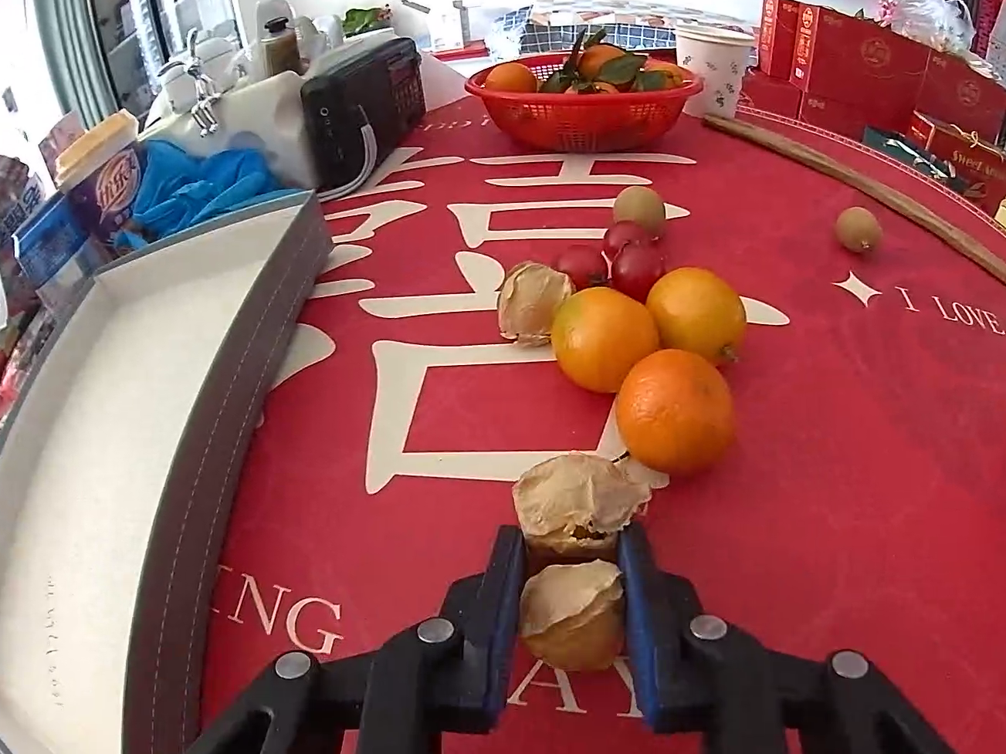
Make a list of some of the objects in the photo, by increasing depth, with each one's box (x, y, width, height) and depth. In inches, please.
1. red grape: [611, 243, 55, 60], 6.9 in
2. red grape: [553, 245, 55, 45], 7.0 in
3. red grape: [601, 221, 53, 41], 7.6 in
4. black radio: [301, 38, 124, 159], 9.2 in
5. red plastic basket: [466, 53, 237, 100], 9.9 in
6. white paper cup: [676, 25, 79, 92], 11.4 in
7. red gift box: [798, 93, 107, 49], 39.7 in
8. red gift box: [739, 68, 63, 52], 40.4 in

